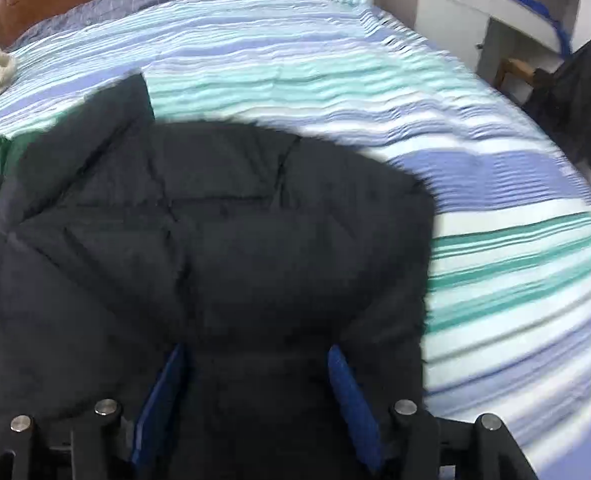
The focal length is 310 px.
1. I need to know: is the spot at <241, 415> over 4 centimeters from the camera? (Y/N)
Y
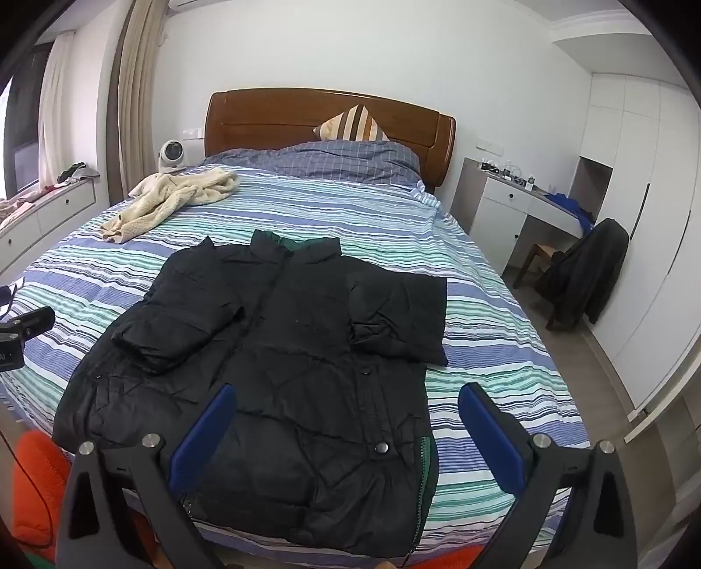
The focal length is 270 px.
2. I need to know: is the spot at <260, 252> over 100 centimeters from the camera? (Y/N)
N
